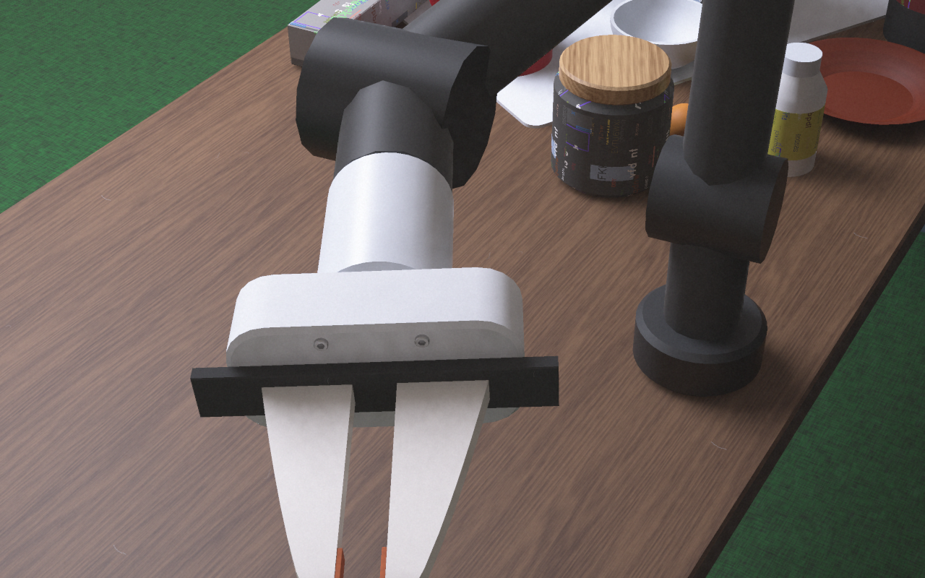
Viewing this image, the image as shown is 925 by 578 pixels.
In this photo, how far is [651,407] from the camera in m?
0.85

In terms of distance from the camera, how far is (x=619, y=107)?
0.97m

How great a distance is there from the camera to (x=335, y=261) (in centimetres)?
48.8

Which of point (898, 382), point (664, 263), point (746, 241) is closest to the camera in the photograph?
point (746, 241)

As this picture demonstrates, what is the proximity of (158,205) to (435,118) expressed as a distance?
0.51 metres

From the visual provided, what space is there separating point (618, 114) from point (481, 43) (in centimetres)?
39.9

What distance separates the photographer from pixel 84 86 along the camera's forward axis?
2.69 metres

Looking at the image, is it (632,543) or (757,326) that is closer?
(632,543)

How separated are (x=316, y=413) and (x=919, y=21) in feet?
2.91

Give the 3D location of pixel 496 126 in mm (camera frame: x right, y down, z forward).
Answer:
(27, -132, 1107)

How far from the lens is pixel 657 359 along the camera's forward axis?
0.85 m

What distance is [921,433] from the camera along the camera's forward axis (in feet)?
6.27

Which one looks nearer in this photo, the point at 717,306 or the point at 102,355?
the point at 717,306

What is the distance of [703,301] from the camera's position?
82.5 centimetres

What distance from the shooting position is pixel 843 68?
1164 mm

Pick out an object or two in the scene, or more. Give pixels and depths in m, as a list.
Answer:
- bottle (799, 108): 1.008 m
- plate (872, 82): 1.150 m

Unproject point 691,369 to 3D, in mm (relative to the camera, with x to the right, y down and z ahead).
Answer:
(140, 49, 837)

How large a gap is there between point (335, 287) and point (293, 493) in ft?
0.26
